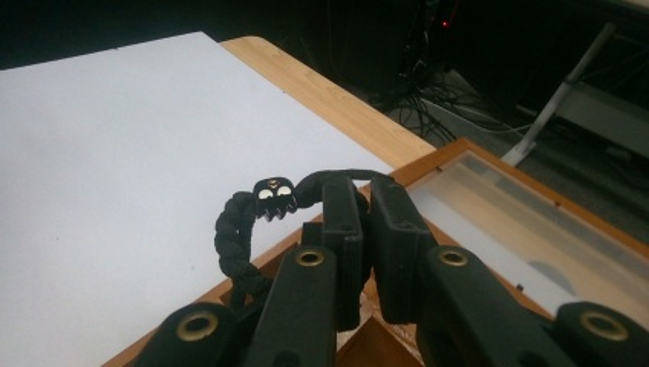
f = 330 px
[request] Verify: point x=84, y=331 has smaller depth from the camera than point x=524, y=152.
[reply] Yep.
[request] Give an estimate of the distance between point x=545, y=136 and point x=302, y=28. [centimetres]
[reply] 133.4 cm.
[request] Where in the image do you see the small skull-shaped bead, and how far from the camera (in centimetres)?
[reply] x=273, y=198, 9.3 cm
